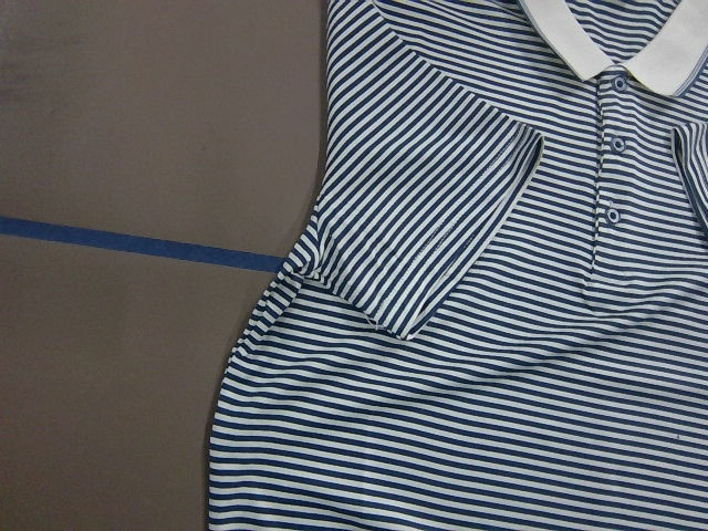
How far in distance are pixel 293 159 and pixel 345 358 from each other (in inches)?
5.03

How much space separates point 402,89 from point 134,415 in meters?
0.258

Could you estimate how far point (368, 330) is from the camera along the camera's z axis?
30.8cm

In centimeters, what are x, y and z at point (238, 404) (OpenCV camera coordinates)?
(-6.5, 7.6, 28.8)

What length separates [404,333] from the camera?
0.303 metres

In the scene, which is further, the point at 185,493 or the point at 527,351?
the point at 527,351

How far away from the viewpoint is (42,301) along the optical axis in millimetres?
284

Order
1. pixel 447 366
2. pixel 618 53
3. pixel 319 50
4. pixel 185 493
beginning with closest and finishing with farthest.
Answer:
pixel 185 493
pixel 447 366
pixel 319 50
pixel 618 53

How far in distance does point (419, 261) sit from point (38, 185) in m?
0.228

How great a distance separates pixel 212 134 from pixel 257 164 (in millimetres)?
33

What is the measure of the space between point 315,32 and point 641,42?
24.6cm

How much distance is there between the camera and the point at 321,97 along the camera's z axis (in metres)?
0.335

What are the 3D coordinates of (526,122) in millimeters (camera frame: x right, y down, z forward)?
(118, -101, 354)

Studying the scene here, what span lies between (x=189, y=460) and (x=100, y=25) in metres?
0.268

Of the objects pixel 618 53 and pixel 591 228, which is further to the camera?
pixel 618 53

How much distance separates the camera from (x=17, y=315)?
0.919ft

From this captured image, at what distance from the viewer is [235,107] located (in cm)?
32.3

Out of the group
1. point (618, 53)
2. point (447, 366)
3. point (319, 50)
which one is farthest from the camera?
point (618, 53)

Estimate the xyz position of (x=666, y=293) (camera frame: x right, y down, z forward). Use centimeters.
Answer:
(20.6, 1.7, 34.0)

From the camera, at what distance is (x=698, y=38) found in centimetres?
39.1

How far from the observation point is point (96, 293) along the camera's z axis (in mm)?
289

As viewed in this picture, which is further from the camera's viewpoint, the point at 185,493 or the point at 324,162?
the point at 324,162

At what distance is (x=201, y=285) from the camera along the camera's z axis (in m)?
0.299
